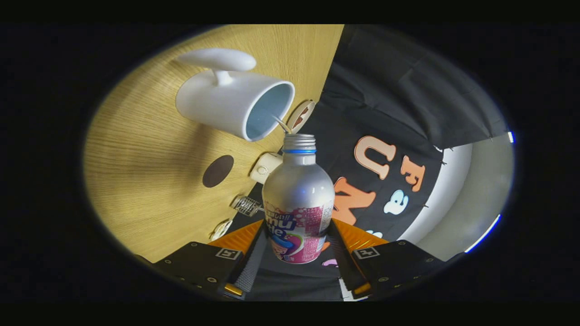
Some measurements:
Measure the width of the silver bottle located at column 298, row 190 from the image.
6.0 cm.
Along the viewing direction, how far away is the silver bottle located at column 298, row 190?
10.6 cm.
